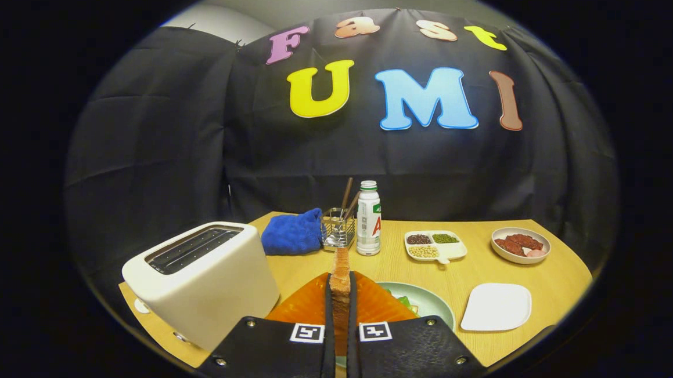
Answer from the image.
> Where along the depth axis is the orange plate seen at (372, 301), counting from the camera?
Approximately 0.089 m.
> distance from camera to the toaster seen at (204, 278)?
Approximately 0.136 m.
> Estimate depth: the pale green plate seen at (439, 304).
Approximately 0.200 m.
> Tell me the depth offset from the spot at (346, 216) to the spot at (284, 210).
Approximately 0.376 m.
> Do you think the spot at (319, 89) or the spot at (204, 157) is closer to the camera?
The spot at (319, 89).
> Find the depth of the spot at (407, 240).
Approximately 0.475 m.
